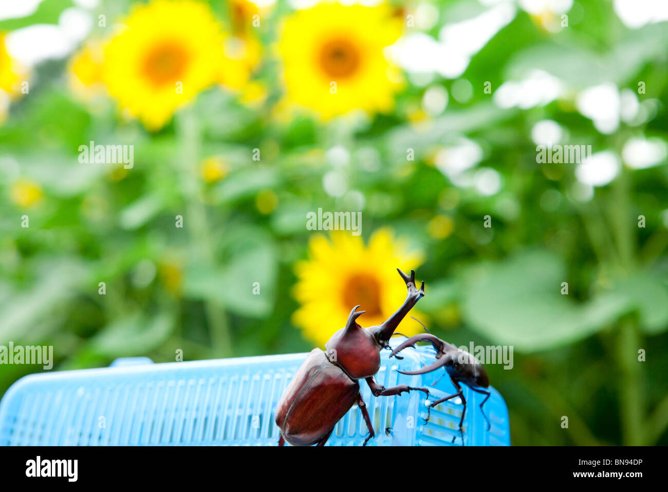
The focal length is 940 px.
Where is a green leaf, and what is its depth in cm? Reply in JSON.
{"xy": [532, 304], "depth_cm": 118.9}
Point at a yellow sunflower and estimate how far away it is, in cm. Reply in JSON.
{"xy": [353, 282], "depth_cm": 130.1}
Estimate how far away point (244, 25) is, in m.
1.475
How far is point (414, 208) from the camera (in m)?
1.408
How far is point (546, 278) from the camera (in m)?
1.234
